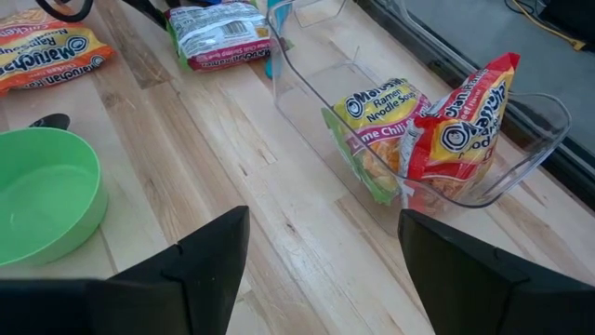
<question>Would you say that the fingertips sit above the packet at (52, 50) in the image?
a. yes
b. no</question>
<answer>b. no</answer>
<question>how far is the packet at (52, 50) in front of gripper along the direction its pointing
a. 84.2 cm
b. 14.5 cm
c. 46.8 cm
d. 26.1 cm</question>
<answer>d. 26.1 cm</answer>
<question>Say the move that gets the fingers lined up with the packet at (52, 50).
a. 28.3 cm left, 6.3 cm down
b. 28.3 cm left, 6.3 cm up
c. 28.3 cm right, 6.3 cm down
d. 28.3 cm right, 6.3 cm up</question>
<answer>b. 28.3 cm left, 6.3 cm up</answer>
